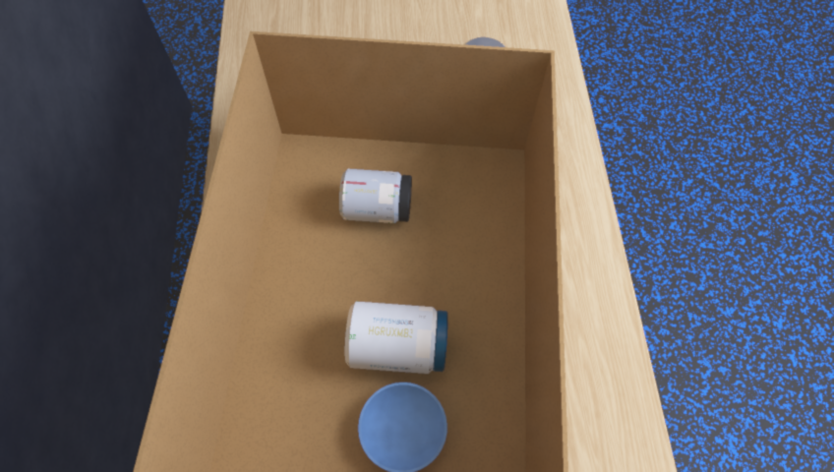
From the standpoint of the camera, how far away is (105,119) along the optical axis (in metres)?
1.42

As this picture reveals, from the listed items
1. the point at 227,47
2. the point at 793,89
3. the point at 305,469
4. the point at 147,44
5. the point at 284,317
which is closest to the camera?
the point at 305,469

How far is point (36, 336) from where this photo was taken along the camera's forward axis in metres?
1.10

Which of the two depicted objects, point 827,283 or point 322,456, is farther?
point 827,283

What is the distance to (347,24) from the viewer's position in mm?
1151

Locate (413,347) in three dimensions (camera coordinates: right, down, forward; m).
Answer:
(-0.004, 0.138, 0.790)

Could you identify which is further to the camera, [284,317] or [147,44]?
[147,44]

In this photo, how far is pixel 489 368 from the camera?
33.81 inches

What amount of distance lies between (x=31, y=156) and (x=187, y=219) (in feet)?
2.45

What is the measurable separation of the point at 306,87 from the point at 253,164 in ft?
0.46

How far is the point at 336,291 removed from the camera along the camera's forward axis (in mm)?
908

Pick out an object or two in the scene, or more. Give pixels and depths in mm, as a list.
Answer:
- jar [396, 337]: 791 mm

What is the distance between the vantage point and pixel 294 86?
927 mm

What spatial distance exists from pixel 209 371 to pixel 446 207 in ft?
1.35

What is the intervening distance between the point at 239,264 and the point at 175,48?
62.09 inches

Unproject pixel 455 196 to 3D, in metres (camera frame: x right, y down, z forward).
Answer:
(0.060, -0.061, 0.983)

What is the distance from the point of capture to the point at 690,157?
197.8 cm

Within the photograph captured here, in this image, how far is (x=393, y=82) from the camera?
90.4cm
